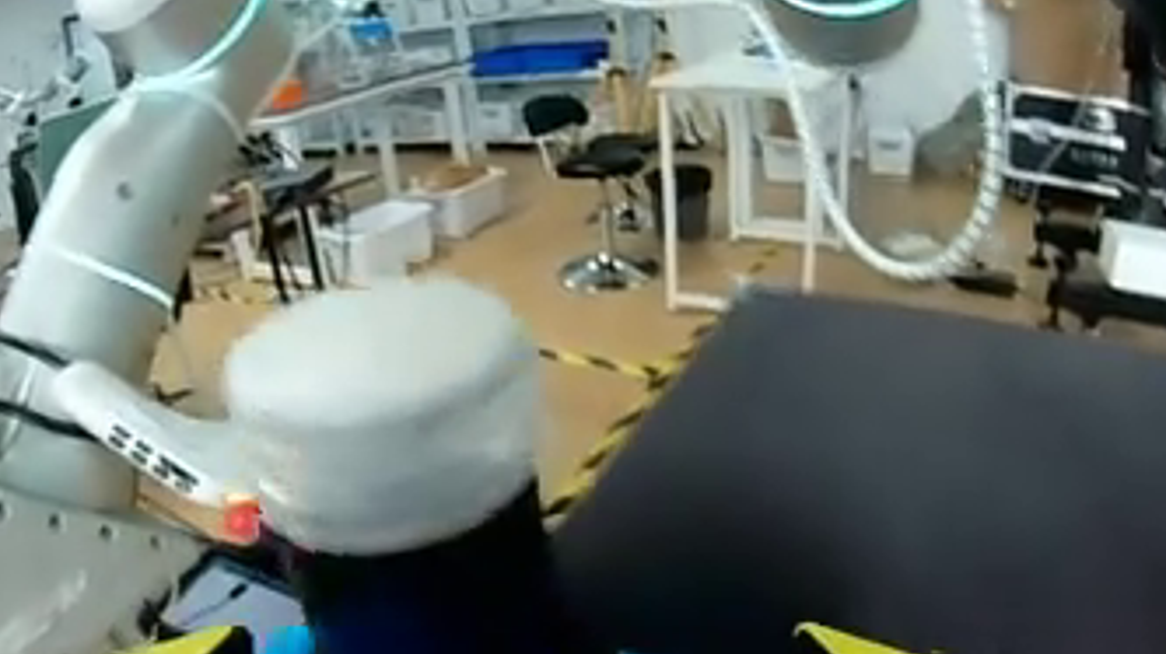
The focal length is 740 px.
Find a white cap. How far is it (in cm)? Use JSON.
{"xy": [390, 400], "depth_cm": 8.4}
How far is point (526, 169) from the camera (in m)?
3.92
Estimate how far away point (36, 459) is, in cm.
37.2
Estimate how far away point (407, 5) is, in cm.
442.1
